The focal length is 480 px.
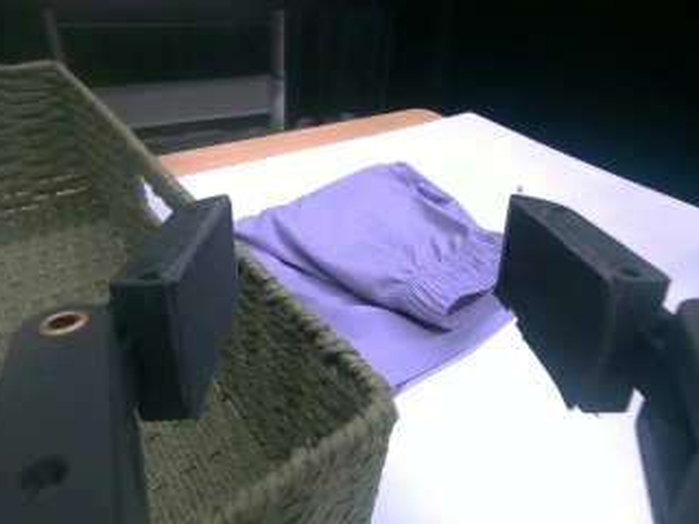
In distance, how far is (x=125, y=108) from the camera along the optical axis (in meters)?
1.632

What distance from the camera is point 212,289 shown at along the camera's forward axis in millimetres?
93

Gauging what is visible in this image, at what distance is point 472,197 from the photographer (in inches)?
20.04

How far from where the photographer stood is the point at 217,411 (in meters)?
0.256

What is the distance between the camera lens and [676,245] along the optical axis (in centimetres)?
46.7

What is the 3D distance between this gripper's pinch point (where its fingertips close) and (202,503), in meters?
0.174

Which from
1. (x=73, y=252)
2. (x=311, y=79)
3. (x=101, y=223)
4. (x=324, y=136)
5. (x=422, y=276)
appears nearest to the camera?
(x=422, y=276)

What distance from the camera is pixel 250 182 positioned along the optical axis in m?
0.485

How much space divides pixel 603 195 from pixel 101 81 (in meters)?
1.568

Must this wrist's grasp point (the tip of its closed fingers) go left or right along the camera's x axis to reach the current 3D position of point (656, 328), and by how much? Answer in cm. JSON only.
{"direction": "right", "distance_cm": 4.6}

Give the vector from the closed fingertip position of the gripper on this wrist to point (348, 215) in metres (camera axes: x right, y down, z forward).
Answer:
(-0.005, -0.037, 0.309)

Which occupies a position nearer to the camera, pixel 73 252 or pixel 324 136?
pixel 73 252

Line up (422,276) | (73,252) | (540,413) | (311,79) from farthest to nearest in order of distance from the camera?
(311,79) > (73,252) > (422,276) > (540,413)

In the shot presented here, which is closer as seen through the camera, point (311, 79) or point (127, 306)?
point (127, 306)

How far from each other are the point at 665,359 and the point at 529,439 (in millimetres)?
221

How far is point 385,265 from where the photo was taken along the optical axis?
33.2cm

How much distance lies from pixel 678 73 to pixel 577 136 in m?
0.205

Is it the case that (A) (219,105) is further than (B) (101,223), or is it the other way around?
(A) (219,105)

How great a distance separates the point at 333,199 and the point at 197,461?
261mm

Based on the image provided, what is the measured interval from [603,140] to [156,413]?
0.993 m

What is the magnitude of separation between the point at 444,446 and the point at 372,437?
148 millimetres

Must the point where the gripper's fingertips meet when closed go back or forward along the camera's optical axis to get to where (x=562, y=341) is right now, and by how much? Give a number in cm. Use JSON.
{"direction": "back", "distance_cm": 1.9}

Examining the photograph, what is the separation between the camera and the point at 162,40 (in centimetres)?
157.1

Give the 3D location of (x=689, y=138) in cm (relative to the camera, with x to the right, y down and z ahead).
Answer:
(54.3, -19.8, 75.7)

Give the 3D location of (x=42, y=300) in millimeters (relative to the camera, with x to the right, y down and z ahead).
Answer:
(-204, 25, 311)

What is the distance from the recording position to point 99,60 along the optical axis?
149.2cm

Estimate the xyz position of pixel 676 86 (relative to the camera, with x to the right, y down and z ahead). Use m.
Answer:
(0.528, -0.285, 0.766)
